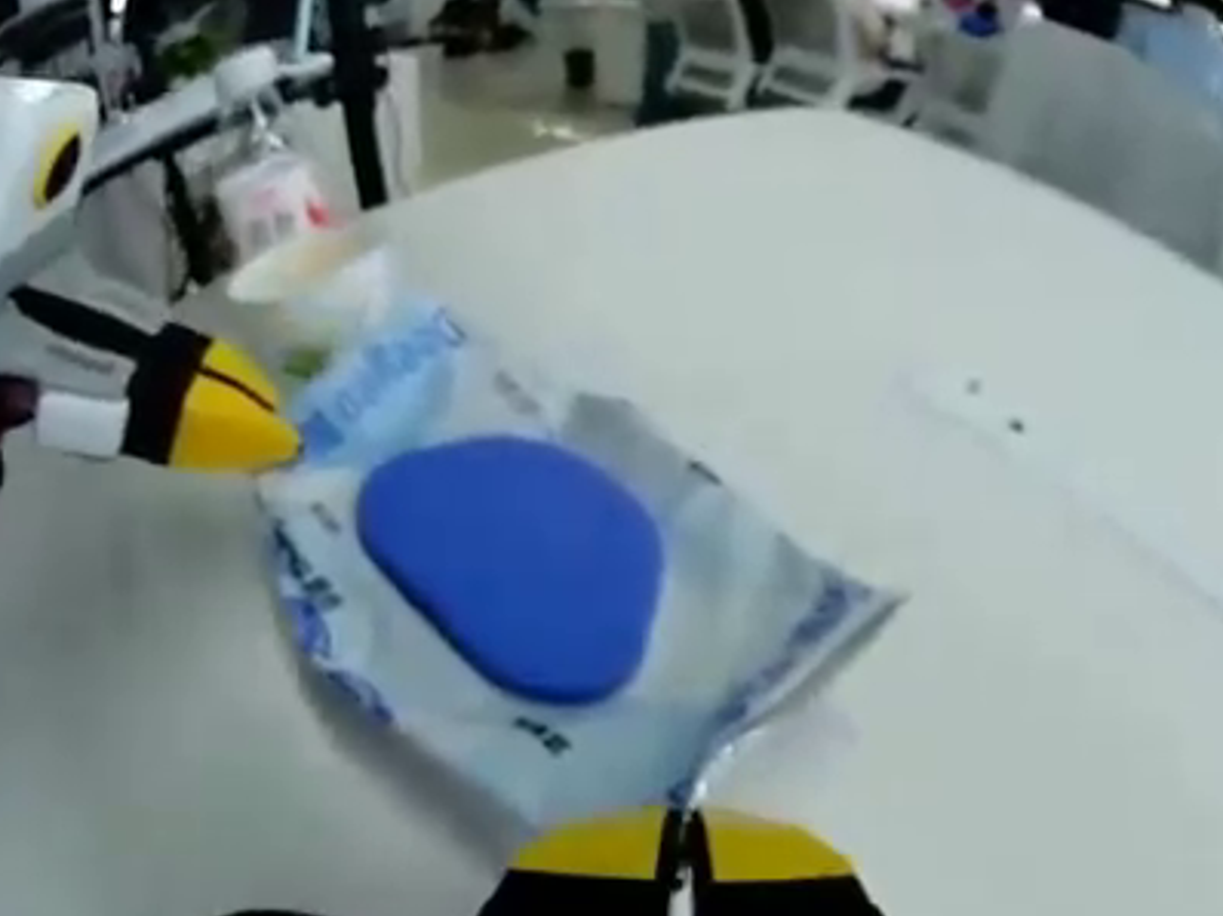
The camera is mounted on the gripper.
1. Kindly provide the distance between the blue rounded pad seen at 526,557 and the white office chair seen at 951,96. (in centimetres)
244.0 centimetres
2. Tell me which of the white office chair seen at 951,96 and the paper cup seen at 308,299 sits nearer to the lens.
the paper cup
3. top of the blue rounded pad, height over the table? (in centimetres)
4.4 centimetres
